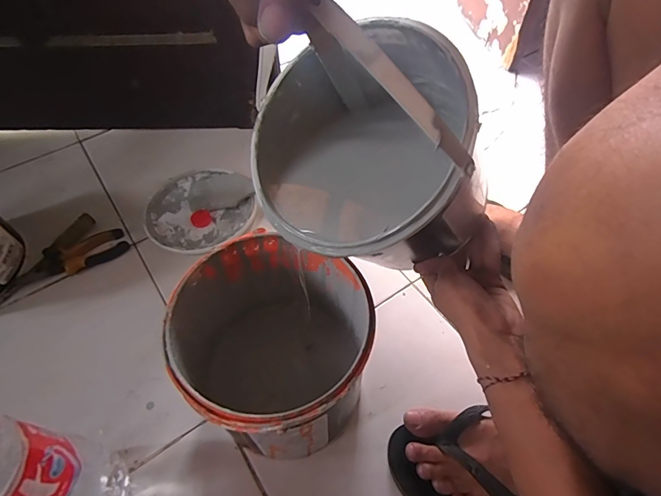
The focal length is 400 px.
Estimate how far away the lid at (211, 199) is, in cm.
64.8
